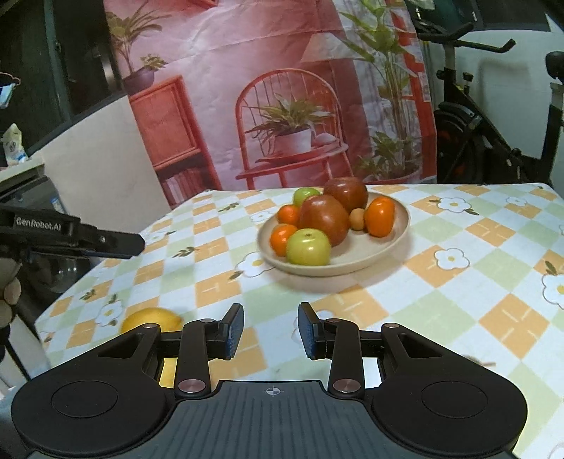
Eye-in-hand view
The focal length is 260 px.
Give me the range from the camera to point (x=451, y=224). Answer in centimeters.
28.2 centimeters
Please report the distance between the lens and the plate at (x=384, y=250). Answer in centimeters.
23.6 centimeters
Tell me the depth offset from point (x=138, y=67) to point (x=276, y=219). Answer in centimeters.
-29.9 centimeters
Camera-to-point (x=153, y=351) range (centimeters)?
7.8 centimeters
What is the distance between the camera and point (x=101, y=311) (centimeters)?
33.1 centimeters
